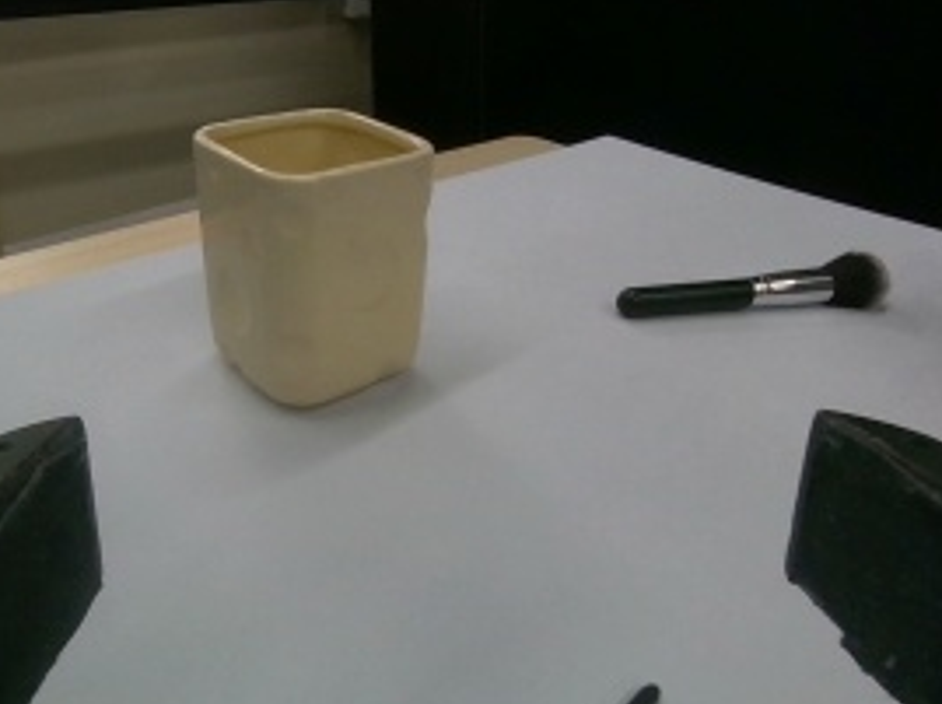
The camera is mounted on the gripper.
After a quarter turn counterclockwise, is the cream square cup below or above the silver ferrule? below
If the picture were rotated 90 degrees to the right, would the cream square cup sit above or below the silver ferrule? above
